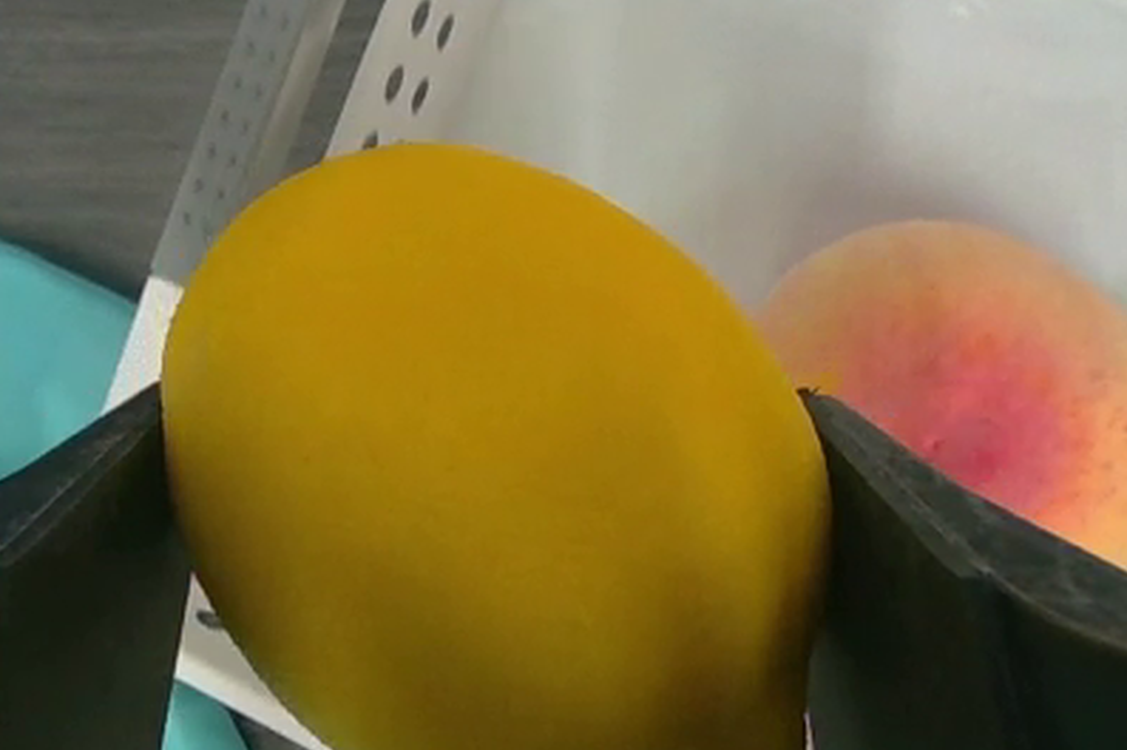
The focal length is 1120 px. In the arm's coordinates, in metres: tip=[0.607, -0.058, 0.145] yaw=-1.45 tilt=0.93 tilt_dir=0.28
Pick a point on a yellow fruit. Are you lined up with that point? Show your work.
Yellow fruit: at (498, 467)
Going straight down, the gripper lands at: (486, 412)
Error right in the picture ≈ 0.013 m
Error up in the picture ≈ 0.000 m
Picture right, in the arm's axes = (cos(yaw), sin(yaw)) = (cos(-1.45), sin(-1.45)) = (0.121, -0.993)
Picture up, in the arm's axes = (-sin(yaw), cos(yaw)) = (0.993, 0.121)
Move = error right · picture right + error up · picture up = 0.013 · (0.121, -0.993) + 0.000 · (0.993, 0.121) = (0.002, -0.013) m
New position = tip + move = (0.607, -0.058) + (0.002, -0.013) = (0.609, -0.071) m
Length of the move = √(0.002² + (-0.013)²) = 0.013 m
Lined up (within 0.02 m)? 0.013 < 0.02, so yes
